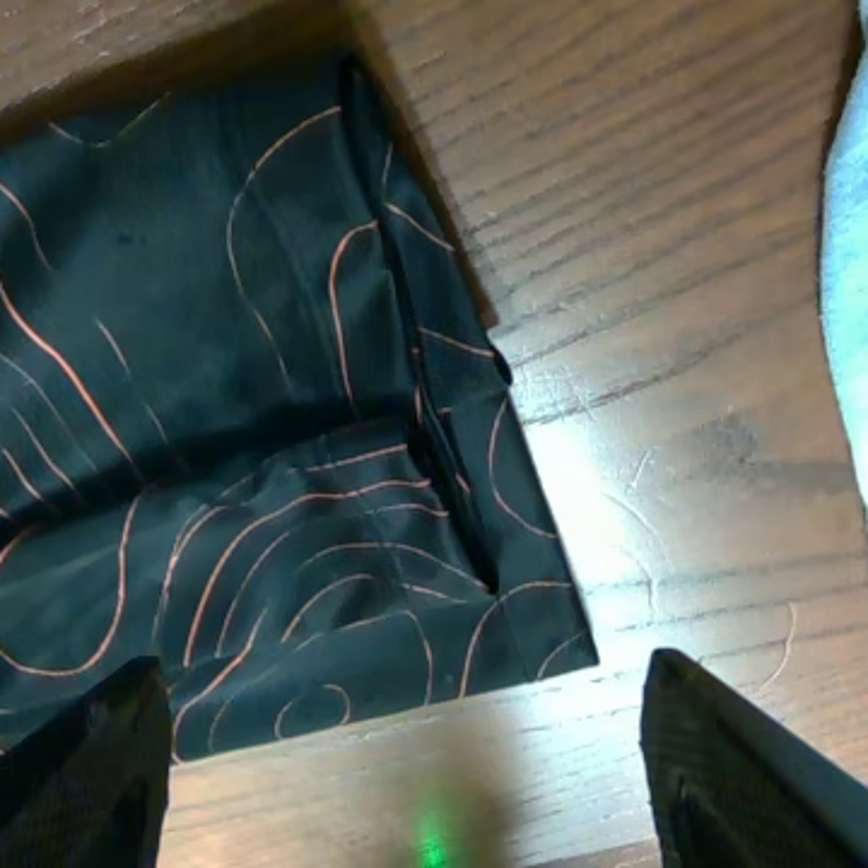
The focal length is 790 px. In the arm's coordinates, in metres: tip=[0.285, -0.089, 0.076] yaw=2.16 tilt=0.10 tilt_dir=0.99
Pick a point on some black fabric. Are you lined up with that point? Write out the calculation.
Black fabric: at (78, 423)
Spot straight below the gripper: (387, 407)
Offset right in the picture ≈ -0.070 m
Offset up in the picture ≈ -0.009 m
Picture right, in the arm's axes = (cos(yaw), sin(yaw)) = (cos(2.16), sin(2.16)) = (-0.556, 0.831)
Picture up, in the arm's axes = (-sin(yaw), cos(yaw)) = (-0.831, -0.556)
Move = offset right × picture right + offset up × picture up = -0.070 × (-0.556, 0.831) + (-0.009) × (-0.831, -0.556) = (0.046, -0.053) m
New position = tip + move = (0.285, -0.089) + (0.046, -0.053) = (0.331, -0.142) m
Length of the move = √(0.046² + (-0.053)²) = 0.070 m
Lined up (within 0.02 m)? 0.070 ≥ 0.02, so no
